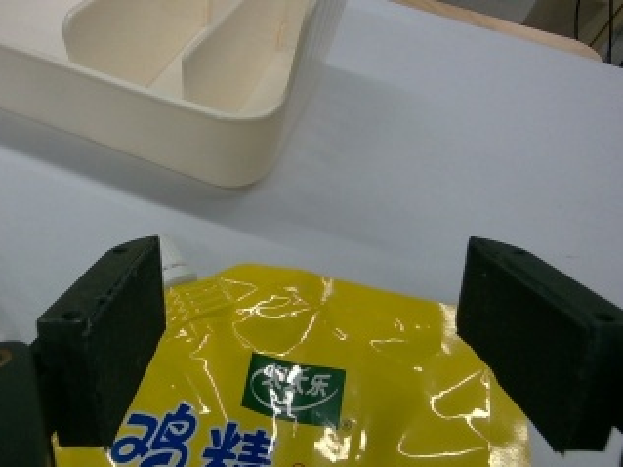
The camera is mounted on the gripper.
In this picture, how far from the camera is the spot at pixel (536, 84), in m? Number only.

0.300

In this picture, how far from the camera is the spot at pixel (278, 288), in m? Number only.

0.152

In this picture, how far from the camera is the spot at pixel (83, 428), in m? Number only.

0.065

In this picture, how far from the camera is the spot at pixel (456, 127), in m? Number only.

0.254

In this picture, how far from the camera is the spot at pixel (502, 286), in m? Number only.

0.087

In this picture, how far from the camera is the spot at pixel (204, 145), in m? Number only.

0.164

